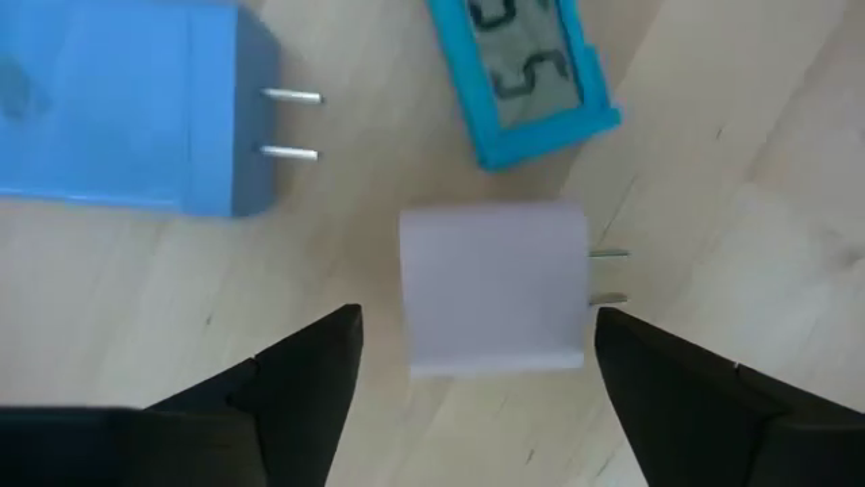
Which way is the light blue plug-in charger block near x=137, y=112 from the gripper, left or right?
left
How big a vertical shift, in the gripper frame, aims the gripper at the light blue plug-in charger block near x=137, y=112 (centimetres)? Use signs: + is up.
5.1
